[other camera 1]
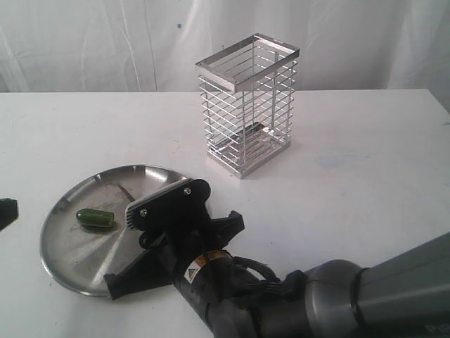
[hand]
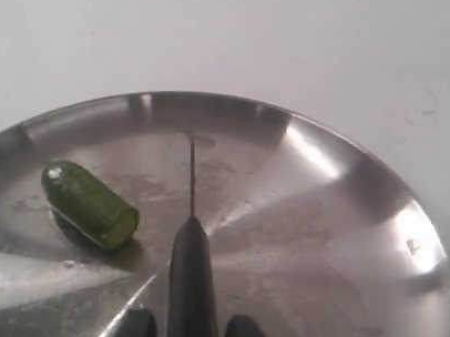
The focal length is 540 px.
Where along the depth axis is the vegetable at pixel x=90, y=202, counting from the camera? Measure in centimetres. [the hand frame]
It's roughly 25.5cm from the lens.
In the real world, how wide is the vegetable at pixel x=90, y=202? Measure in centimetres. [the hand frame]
Looks like 2.5cm.
